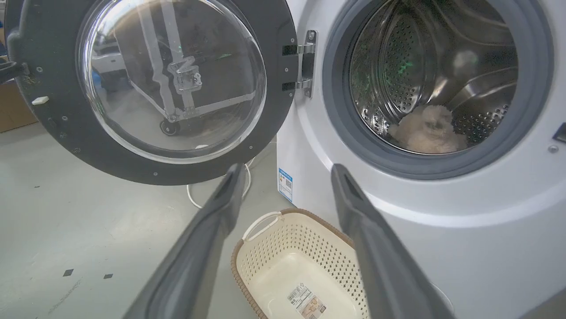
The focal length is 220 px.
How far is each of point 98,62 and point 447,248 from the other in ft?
2.122

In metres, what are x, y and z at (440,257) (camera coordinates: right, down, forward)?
(0.294, 0.183, 0.388)

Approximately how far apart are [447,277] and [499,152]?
254 millimetres

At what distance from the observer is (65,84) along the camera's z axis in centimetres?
31.3

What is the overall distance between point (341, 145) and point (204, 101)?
1.022 ft

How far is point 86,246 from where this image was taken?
0.654 meters

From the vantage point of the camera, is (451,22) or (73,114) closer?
(73,114)

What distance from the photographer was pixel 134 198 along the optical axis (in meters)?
0.827

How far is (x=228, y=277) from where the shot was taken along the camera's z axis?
57.8 centimetres

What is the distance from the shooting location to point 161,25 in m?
0.313

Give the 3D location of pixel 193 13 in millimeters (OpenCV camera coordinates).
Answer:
(-132, -217, 317)

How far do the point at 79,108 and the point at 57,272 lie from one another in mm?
573

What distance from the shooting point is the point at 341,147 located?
511 millimetres

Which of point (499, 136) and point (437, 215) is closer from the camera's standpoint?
point (499, 136)

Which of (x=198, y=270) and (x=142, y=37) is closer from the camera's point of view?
(x=198, y=270)

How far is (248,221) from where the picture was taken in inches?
28.63

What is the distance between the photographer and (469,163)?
31.8 centimetres

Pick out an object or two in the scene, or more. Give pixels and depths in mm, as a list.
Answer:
- door [274,101]: 481 mm
